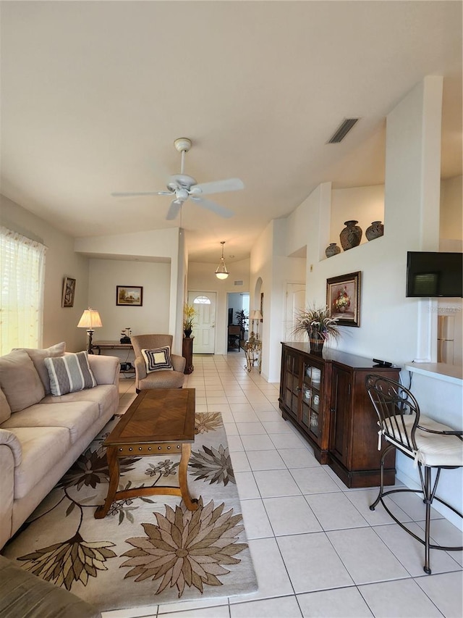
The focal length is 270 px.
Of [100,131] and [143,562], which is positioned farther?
[100,131]

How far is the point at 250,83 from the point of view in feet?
6.74

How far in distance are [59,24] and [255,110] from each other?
1453 mm

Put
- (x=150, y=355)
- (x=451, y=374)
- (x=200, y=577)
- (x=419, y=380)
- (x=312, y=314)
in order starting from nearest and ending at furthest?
(x=200, y=577), (x=451, y=374), (x=419, y=380), (x=312, y=314), (x=150, y=355)

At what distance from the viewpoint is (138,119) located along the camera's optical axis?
7.41 ft

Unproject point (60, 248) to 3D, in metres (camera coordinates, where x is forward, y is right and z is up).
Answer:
(4.53, -2.92, 1.04)

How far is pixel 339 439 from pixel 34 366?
302cm

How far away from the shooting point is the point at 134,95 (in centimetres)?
203

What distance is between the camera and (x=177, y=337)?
5.38 m

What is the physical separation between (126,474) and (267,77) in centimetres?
342

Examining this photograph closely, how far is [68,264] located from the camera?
15.9ft

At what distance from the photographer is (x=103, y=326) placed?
231 inches

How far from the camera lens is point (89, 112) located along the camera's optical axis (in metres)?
2.12

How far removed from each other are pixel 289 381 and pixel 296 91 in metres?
3.07

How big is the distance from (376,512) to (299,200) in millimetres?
4283

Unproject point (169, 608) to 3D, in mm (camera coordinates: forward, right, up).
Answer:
(1267, -295, -1426)

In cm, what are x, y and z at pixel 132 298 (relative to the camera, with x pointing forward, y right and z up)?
(599, -223, 23)

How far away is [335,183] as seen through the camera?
13.1ft

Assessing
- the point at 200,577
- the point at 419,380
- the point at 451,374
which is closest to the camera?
the point at 200,577

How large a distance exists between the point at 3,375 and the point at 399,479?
140 inches

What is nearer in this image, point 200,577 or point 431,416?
point 200,577

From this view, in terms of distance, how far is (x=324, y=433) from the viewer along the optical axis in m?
2.53
